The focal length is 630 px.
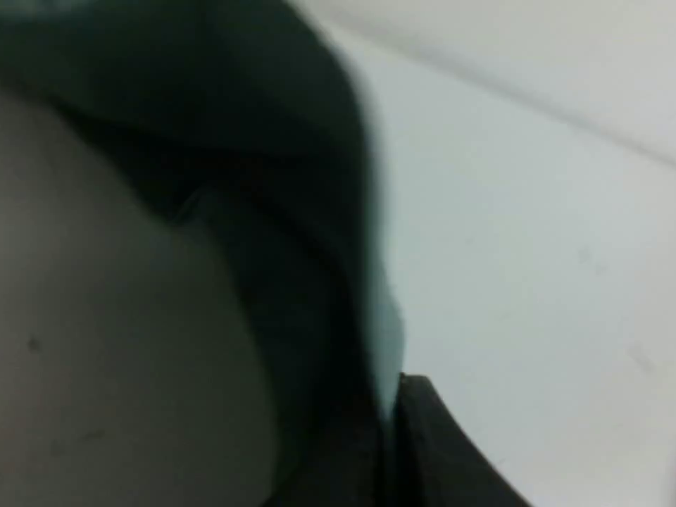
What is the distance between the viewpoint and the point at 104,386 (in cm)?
17.1

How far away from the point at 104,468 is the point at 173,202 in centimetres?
8.5

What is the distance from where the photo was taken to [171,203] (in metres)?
0.209

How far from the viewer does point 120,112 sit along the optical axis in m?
0.207

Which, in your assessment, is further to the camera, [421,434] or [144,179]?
[144,179]

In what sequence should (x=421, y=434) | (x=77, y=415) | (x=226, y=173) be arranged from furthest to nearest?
(x=226, y=173) > (x=77, y=415) > (x=421, y=434)

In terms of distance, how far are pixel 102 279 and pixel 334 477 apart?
127mm

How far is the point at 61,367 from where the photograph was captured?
0.167 metres

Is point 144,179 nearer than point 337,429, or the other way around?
point 337,429

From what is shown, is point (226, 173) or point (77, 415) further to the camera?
point (226, 173)

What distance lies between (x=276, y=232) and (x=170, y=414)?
0.067m

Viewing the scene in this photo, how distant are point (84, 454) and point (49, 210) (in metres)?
0.071

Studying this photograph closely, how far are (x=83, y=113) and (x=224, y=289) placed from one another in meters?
0.072

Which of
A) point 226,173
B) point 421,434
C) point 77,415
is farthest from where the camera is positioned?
point 226,173

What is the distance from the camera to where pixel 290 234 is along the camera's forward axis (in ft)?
0.690

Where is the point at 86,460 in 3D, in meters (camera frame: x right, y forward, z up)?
(-0.061, 0.159, -0.050)

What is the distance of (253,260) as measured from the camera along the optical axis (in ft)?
0.684

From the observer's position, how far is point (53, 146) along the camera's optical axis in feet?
0.660

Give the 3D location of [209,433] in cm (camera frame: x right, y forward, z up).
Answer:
(-3.5, 17.9, -5.0)

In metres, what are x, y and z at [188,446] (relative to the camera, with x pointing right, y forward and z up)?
(-0.040, 0.174, -0.052)

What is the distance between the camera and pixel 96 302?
0.596ft

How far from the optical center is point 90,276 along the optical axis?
18.5 centimetres
